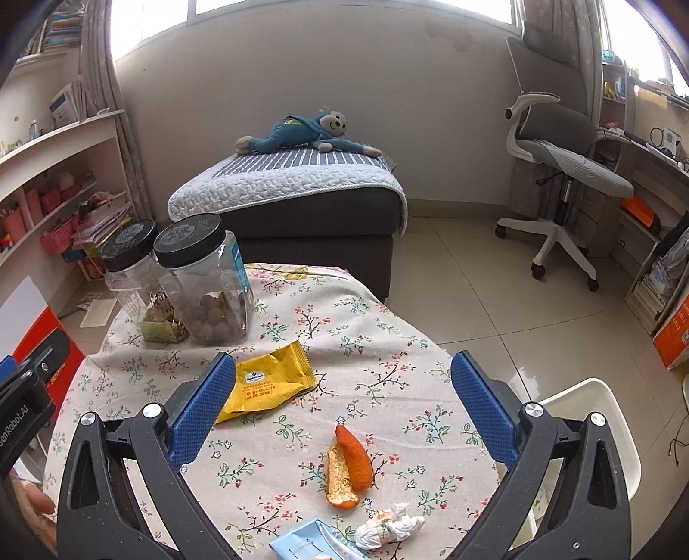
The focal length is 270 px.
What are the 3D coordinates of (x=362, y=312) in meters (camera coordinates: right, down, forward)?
(0.026, 0.044, 0.385)

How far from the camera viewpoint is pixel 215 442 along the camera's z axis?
223 mm

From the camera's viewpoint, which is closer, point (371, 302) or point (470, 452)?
point (470, 452)

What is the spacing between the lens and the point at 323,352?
1.026ft

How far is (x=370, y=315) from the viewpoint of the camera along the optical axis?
0.397m

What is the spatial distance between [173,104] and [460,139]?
1.312 metres

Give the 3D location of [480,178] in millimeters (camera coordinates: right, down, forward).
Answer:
(672, -511, 1122)

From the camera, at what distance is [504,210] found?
3.950 feet

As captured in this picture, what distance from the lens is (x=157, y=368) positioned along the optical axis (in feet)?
0.937

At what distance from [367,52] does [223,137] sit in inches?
27.61

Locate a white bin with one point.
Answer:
[623,443]

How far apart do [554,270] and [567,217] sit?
0.457 meters

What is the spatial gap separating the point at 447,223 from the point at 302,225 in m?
0.858

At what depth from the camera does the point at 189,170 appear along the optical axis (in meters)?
1.007

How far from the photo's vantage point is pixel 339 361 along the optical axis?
12.28 inches

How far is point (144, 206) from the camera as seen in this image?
100.5cm

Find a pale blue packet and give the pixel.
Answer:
[314,545]

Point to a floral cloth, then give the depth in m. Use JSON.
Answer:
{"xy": [387, 327], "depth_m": 0.387}

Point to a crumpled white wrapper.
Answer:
(387, 527)

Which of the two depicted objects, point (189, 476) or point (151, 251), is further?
point (151, 251)

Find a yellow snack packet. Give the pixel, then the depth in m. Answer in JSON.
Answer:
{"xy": [269, 381], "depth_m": 0.286}

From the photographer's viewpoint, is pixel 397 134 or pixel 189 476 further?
pixel 397 134
